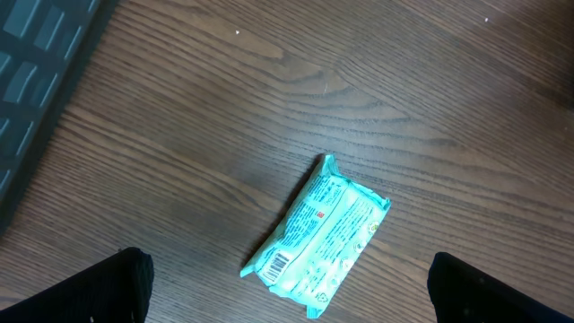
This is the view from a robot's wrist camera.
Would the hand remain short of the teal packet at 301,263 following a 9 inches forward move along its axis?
no
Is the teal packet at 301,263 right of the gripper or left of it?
right
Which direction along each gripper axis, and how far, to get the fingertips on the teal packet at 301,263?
0.5 inches right, 4.4 inches down, 4.4 inches forward
